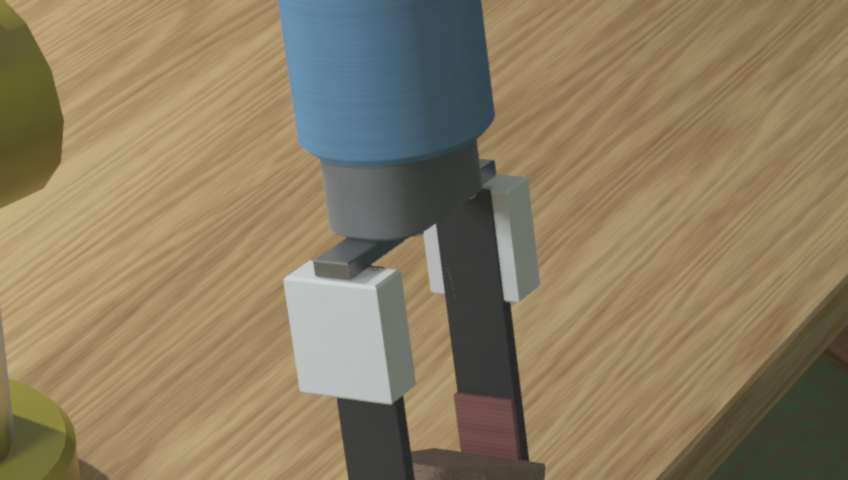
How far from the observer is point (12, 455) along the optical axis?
125.5 cm

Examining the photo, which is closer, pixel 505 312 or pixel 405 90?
pixel 405 90

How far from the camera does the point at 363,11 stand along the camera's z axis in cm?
92.0

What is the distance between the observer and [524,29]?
1682mm

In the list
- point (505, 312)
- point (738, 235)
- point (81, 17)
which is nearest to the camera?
point (505, 312)

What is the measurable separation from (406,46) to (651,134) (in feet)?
2.15

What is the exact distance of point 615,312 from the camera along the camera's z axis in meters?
1.41

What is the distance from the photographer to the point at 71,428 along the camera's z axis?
127.7 cm

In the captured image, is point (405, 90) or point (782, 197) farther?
point (782, 197)

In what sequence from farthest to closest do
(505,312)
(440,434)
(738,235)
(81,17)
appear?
(81,17) → (738,235) → (440,434) → (505,312)

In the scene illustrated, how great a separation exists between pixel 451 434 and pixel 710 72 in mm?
384

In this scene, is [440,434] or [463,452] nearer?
[463,452]

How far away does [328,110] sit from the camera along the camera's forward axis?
93.8 cm

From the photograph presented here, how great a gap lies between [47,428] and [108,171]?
0.30m

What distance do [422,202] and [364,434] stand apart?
8.1cm

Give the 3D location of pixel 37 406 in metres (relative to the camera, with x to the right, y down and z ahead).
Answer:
(-0.169, 0.073, 1.287)

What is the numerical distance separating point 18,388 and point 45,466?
6.4cm

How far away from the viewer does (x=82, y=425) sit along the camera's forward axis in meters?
1.34

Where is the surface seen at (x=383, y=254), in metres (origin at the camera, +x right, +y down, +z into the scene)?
(-0.013, 0.005, 0.955)

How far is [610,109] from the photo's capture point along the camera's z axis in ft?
5.23

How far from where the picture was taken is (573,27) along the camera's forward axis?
1683 millimetres

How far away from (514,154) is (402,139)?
62.0cm

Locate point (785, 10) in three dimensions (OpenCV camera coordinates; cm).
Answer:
(20.8, -13.2, 169.6)
